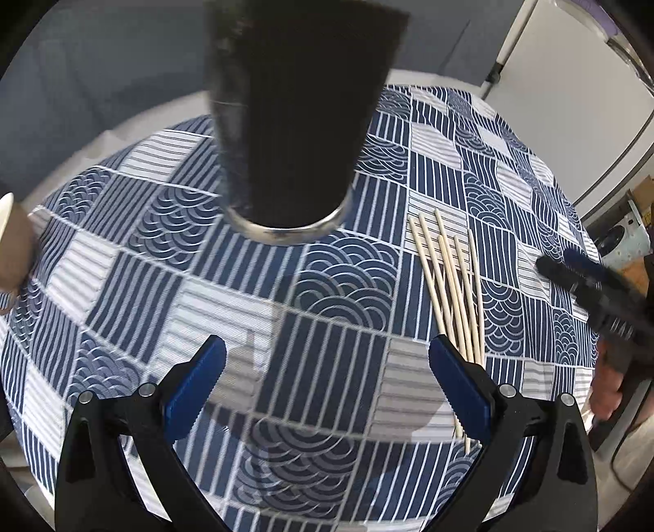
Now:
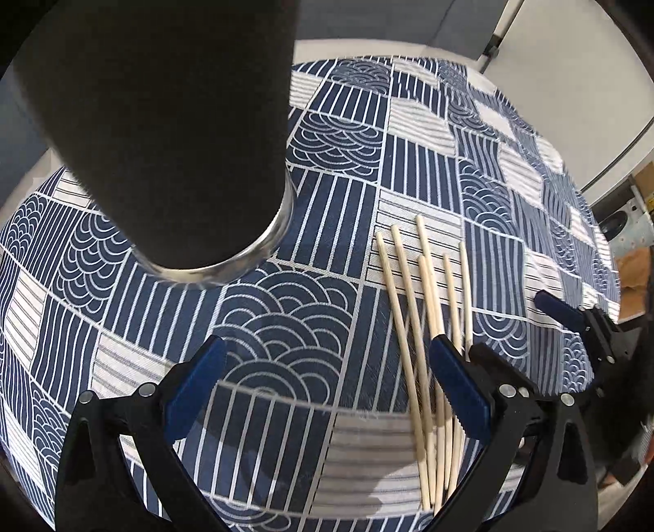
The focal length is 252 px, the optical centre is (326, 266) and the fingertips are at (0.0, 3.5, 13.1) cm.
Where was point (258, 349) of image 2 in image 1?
[333, 289]
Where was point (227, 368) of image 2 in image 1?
[310, 302]
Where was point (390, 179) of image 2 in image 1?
[415, 184]
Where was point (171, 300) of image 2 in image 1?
[263, 252]
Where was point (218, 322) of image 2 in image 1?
[303, 268]
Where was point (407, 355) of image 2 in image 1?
[435, 300]
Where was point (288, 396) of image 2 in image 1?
[356, 324]
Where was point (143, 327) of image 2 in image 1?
[236, 273]
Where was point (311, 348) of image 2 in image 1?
[370, 289]
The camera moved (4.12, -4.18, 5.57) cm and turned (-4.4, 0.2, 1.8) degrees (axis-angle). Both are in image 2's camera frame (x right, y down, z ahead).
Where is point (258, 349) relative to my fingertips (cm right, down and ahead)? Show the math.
In image 1: (333, 289)
Lens distortion: small
Corrected for the turn = (333, 289) rotated by (4.4, -0.2, -1.8) degrees = (333, 269)
Disparity in y = 269 − 349 = -80 px
Pixels from centre = 269 − 266 = 3 px
Depth = (focal length × move down − pixels from centre × move ahead) / disparity = (252 × (-4.18) − 3 × 5.57) / (-80) = (-1053.36 − 16.71) / (-80) = -1070.07 / (-80) = 13.4 cm
Right of the camera ≈ -3.9 cm
Down from the camera ≈ 4.7 cm
Offset = (right, down, depth) − fingertips = (-3.9, 4.7, 13.4) − (0.0, 3.5, 13.1) = (-3.9, 1.2, 0.3) cm
Between the fingers? maybe
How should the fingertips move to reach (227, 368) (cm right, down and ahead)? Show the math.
In image 1: (310, 302)
Lens distortion: too large to triangulate
Estimated depth ≈ 11.8 cm
Right of the camera ≈ -5.3 cm
Down from the camera ≈ 5.4 cm
Offset = (right, down, depth) − fingertips = (-5.3, 5.4, 11.8) − (0.0, 3.5, 13.1) = (-5.3, 1.9, -1.3) cm
Between the fingers? no
